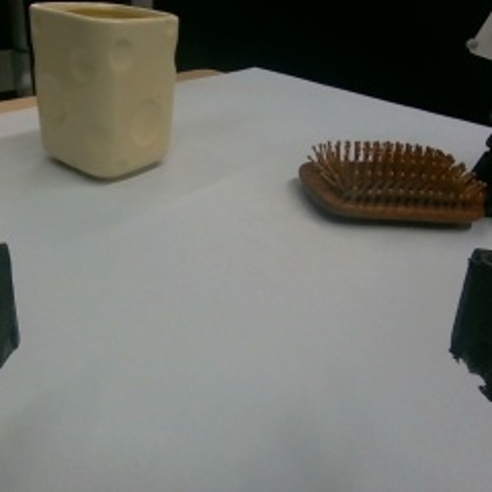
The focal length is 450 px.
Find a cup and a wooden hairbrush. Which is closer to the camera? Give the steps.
Cup: pixel (103, 44), depth ≈ 27.1 cm
Wooden hairbrush: pixel (370, 179), depth ≈ 31.4 cm
Compare the depths: 27.1 < 31.4
Closer to the camera: cup
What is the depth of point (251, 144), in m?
0.427
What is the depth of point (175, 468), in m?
0.150
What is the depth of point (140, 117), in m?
0.315
